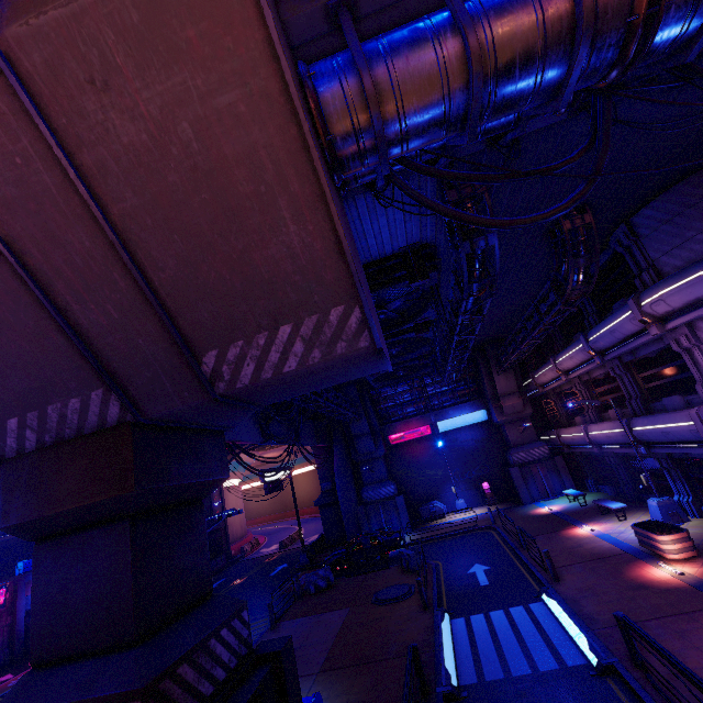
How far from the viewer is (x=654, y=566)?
1235 centimetres

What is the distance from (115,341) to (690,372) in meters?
19.2

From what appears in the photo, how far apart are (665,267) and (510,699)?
1509 centimetres

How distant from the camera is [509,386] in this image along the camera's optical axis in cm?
2903

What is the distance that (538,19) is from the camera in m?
4.95

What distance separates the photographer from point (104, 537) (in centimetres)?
602

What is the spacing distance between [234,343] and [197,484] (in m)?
3.76

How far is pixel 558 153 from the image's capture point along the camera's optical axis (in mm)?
10172

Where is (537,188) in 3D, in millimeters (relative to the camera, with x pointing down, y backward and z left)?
(-5322, -11469, -6075)

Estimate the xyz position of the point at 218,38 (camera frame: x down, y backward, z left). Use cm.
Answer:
(-334, -376, 143)

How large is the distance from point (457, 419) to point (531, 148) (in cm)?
2606

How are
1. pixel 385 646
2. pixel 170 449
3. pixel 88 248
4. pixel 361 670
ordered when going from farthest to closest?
1. pixel 385 646
2. pixel 361 670
3. pixel 170 449
4. pixel 88 248

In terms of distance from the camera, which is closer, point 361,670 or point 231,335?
point 231,335

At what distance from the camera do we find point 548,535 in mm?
18562

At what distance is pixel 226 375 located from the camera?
5691 millimetres

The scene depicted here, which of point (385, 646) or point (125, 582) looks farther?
point (385, 646)

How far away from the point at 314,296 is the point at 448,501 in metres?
31.4

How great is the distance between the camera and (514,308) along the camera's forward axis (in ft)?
73.8

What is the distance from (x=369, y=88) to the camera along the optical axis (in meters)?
5.04

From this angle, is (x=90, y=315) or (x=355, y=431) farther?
(x=355, y=431)

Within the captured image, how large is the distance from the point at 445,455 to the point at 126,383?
101 feet

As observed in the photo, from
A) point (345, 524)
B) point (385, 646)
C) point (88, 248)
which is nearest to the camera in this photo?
point (88, 248)

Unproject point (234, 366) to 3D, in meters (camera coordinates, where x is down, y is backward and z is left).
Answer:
(0.24, -5.62, 1.87)
